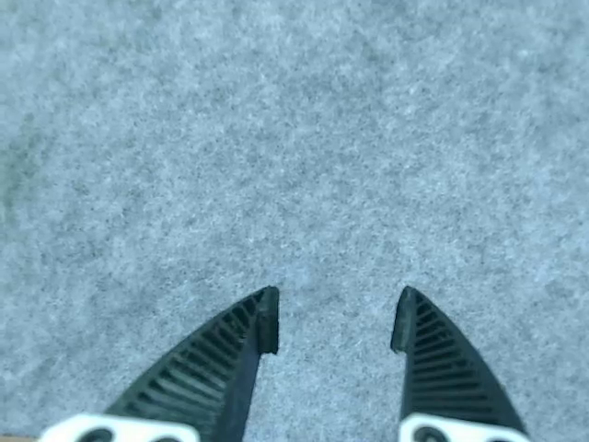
[request] What depth would a depth sensor at the camera report for the spot at (144, 302)? (Unit: cm) Number only.
[reply] 17
[request] What depth would a depth sensor at the camera report for the spot at (202, 31)? (Unit: cm) Number only.
[reply] 16
[request] What depth would a depth sensor at the camera report for the spot at (109, 103)? (Unit: cm) Number only.
[reply] 16
[request] What depth would a depth sensor at the camera report for the spot at (112, 114)? (Unit: cm) Number only.
[reply] 16
[request] What depth would a depth sensor at the camera report for the spot at (271, 201)? (Unit: cm) Number only.
[reply] 16
[request] What depth would a depth sensor at the camera report for the spot at (444, 260)? (Unit: cm) Number only.
[reply] 16
